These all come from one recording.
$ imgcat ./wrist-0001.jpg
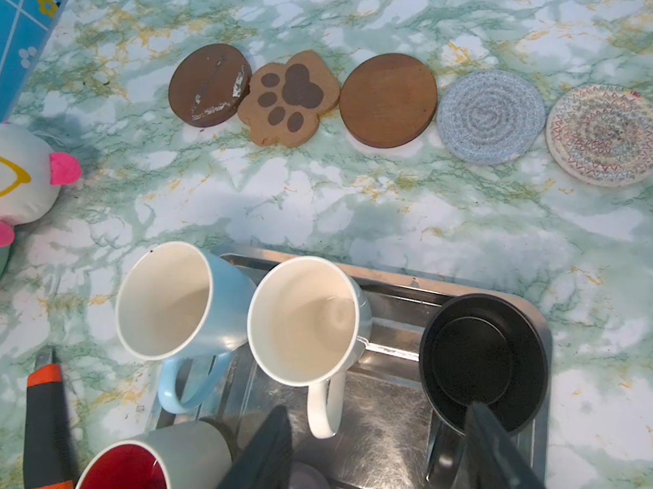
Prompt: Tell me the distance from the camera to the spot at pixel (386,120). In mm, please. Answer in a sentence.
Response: The camera's distance to the spot at pixel (386,120) comes out to 390 mm.

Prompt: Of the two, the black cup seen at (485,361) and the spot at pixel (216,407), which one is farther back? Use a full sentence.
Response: Comparing how far the black cup seen at (485,361) and the spot at pixel (216,407) are from the camera, the farther is the spot at pixel (216,407).

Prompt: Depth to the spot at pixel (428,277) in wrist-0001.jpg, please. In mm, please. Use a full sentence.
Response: The depth of the spot at pixel (428,277) in wrist-0001.jpg is 348 mm.

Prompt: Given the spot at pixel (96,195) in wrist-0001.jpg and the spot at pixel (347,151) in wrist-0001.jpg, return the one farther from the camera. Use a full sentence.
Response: Between the spot at pixel (96,195) in wrist-0001.jpg and the spot at pixel (347,151) in wrist-0001.jpg, the more distant from the lens is the spot at pixel (96,195) in wrist-0001.jpg.

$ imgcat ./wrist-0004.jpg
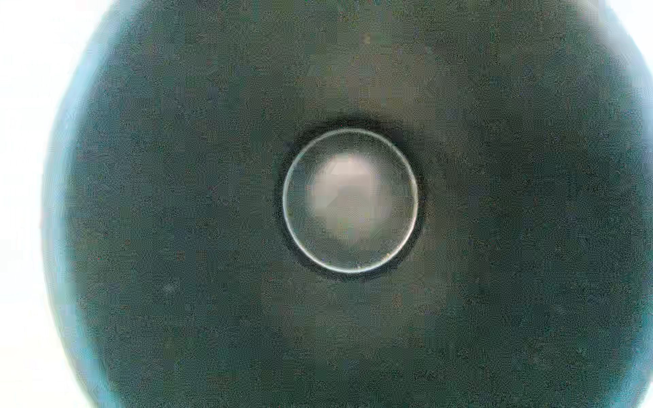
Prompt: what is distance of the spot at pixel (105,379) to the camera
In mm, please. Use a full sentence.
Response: The estimated depth of the spot at pixel (105,379) from the camera is 36 mm.

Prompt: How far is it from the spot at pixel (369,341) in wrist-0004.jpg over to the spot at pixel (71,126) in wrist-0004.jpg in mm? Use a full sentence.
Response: Taking depth into account, the spot at pixel (369,341) in wrist-0004.jpg and the spot at pixel (71,126) in wrist-0004.jpg are 89 mm apart.

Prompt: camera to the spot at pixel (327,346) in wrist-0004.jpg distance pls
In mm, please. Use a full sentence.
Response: The spot at pixel (327,346) in wrist-0004.jpg sits 75 mm from the camera.

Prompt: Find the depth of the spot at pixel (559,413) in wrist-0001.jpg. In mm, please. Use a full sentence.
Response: The distance between the lens and the spot at pixel (559,413) in wrist-0001.jpg is 290 mm.

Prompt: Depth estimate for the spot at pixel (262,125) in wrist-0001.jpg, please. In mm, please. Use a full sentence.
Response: From where the picture was taken, the spot at pixel (262,125) in wrist-0001.jpg is about 443 mm away.

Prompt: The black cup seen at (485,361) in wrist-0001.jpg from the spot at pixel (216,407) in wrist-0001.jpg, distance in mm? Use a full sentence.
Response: Taking depth into account, the black cup seen at (485,361) in wrist-0001.jpg and the spot at pixel (216,407) in wrist-0001.jpg are 252 mm apart.

